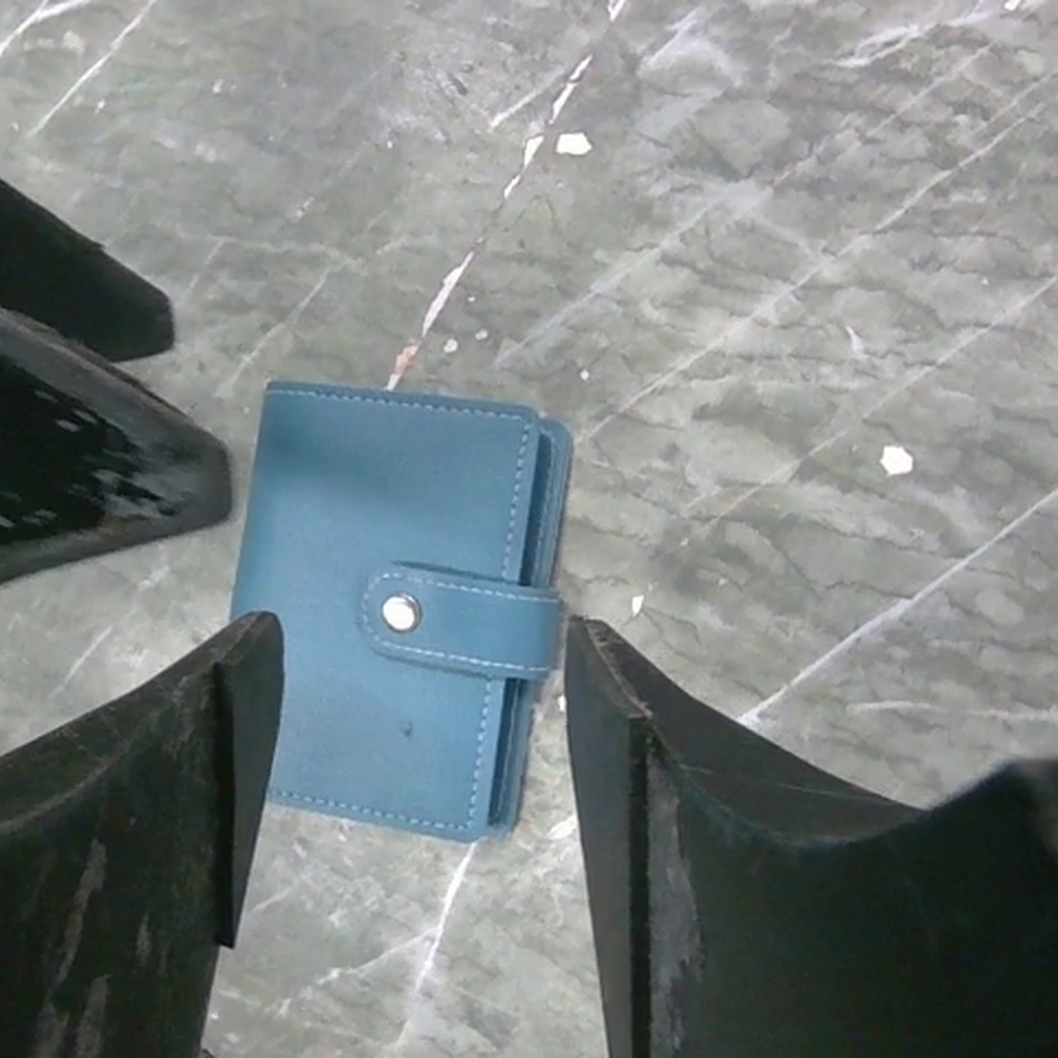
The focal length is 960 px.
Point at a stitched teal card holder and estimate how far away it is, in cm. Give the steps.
Location: (411, 483)
Endpoints: (371, 821), (424, 395)
Apparent size = sqrt((424 - 371)**2 + (821 - 395)**2) = 429 px
True size ~ 10.4 cm
Depth = focal length * true size / apparent size = 960 * 10.4 / 429 = 23.3 cm
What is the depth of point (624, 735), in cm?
9.4
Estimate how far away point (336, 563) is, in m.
0.235
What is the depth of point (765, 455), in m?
0.229
